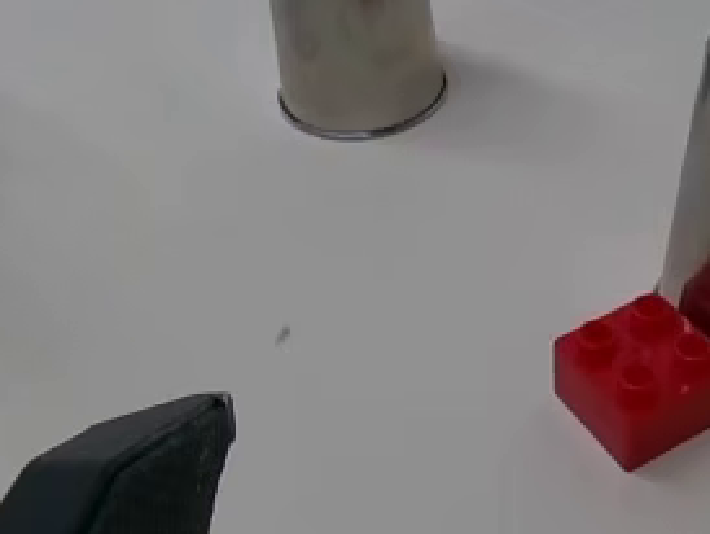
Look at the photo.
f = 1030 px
Question: From the camera, how far is the surface at x=592, y=410? In mm, please. A rough figure will do.
Answer: 233

Question: What's the depth of the surface at x=242, y=117 in this frame? In mm, please. A rough figure will do.
Answer: 359

Question: Any idea how far the surface at x=242, y=117 is from the surface at x=700, y=429? In mm, please. A rough figure will do.
Answer: 196

Question: Check which of the surface at x=700, y=429 and the surface at x=16, y=524 is farther from the camera.
Answer: surface at x=700, y=429

Question: How much farther into the scene does the surface at x=309, y=53 lie than the surface at x=73, y=511? In mm, please. A rough figure will do.
Answer: 260

Question: Kindly provide the distance between the surface at x=104, y=499 and the surface at x=592, y=410. In mm, please. A rough figure will do.
Answer: 175

